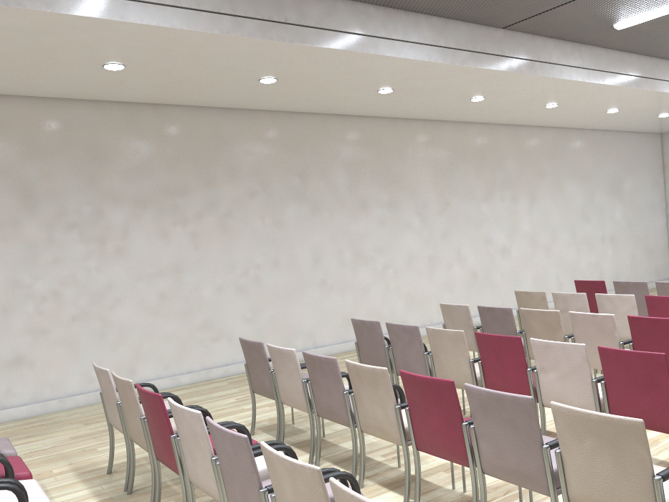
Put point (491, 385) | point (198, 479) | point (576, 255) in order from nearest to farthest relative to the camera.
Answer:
point (198, 479)
point (491, 385)
point (576, 255)

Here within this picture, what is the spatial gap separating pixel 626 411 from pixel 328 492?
210 centimetres

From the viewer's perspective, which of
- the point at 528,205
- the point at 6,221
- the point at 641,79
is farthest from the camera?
the point at 528,205

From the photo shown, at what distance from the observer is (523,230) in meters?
11.7

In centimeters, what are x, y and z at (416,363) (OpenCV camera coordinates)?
(73, 99, 563)

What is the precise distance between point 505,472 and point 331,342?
19.9 feet

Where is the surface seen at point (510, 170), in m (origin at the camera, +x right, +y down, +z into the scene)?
(3.24, -1.48, 11.58)

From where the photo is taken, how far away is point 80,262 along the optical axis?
24.2ft

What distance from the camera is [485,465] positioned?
11.2 feet

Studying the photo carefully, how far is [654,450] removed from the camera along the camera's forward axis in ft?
15.0

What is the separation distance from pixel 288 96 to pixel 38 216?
127 inches

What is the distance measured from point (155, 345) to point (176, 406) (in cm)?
463

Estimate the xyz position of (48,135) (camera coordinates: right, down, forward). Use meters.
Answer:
(-3.21, -1.29, 7.19)

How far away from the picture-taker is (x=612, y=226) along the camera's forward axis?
43.9ft

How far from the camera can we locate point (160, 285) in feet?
25.9

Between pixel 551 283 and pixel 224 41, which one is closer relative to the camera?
pixel 224 41

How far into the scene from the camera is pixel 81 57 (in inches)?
228

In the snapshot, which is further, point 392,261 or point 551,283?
point 551,283

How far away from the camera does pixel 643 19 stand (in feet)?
24.0

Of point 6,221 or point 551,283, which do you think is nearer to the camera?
point 6,221

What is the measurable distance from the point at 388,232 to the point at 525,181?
3.47 metres

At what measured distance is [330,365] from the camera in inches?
174

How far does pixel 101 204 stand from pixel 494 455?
573cm
